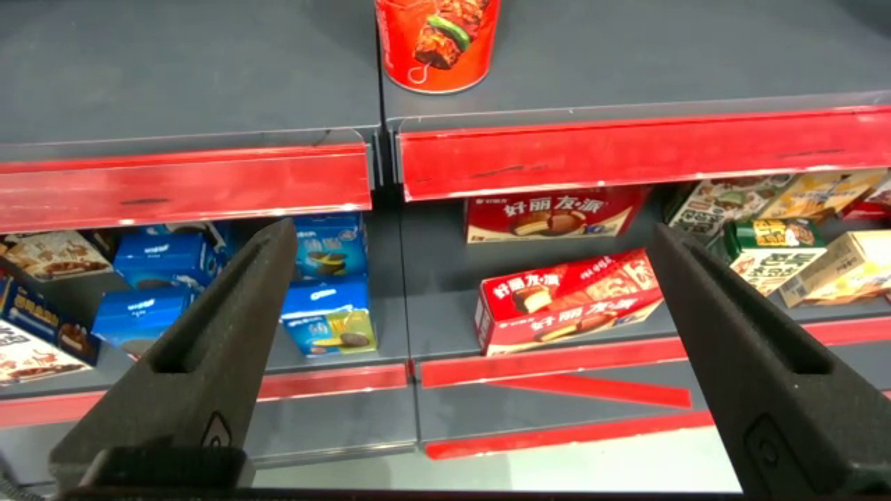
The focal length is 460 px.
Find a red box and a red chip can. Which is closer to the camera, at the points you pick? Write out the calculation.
Red box: pixel (546, 305), depth ~ 54.1 cm
Red chip can: pixel (437, 32), depth ~ 23.4 cm
Comparison: 23.4 < 54.1
Closer: red chip can
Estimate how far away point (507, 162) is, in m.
0.269
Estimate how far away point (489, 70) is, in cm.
27.8
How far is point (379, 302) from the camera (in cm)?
66.9
